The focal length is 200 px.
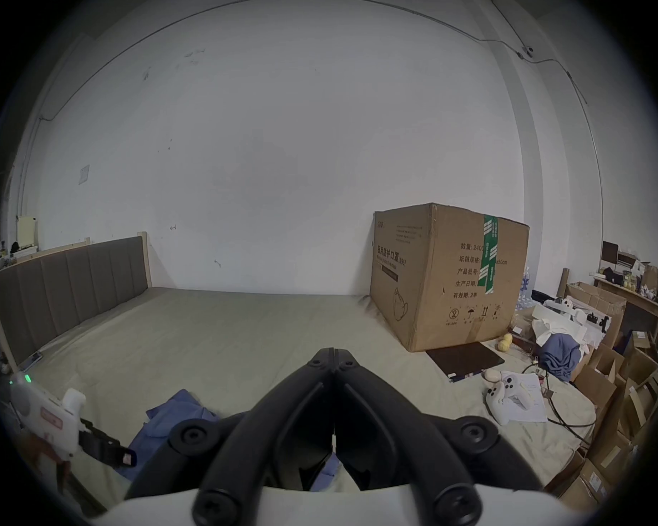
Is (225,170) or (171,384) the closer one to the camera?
(171,384)

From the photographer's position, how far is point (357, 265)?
1184mm

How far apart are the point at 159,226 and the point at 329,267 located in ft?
3.846

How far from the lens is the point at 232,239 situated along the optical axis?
1.098 metres

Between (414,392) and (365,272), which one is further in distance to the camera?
(365,272)

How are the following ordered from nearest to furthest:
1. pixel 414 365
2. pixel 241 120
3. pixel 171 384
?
pixel 171 384 < pixel 414 365 < pixel 241 120

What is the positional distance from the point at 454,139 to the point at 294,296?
1478 mm

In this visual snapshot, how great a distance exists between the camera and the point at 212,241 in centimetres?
108.9

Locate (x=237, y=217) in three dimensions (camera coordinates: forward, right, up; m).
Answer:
(1.079, -0.525, 0.262)

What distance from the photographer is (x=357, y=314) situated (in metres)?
0.921

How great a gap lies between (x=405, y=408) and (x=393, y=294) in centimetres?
80.7

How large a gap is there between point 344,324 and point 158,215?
1.350m

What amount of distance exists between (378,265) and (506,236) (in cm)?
64.5

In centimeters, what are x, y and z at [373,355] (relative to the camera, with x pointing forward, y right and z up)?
(60.1, 14.3, -29.9)

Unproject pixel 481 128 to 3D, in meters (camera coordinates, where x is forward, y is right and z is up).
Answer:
(1.029, 1.153, 1.033)

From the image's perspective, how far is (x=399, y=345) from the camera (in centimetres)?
66.8

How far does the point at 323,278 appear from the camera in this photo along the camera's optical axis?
1182 mm

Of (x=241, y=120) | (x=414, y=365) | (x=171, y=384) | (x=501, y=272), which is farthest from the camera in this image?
(x=241, y=120)

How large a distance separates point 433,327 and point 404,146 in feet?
3.424

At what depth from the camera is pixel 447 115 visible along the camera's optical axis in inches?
39.67

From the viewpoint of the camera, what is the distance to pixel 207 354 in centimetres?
52.6

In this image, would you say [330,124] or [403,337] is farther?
[330,124]

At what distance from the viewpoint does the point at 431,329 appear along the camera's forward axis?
607 mm
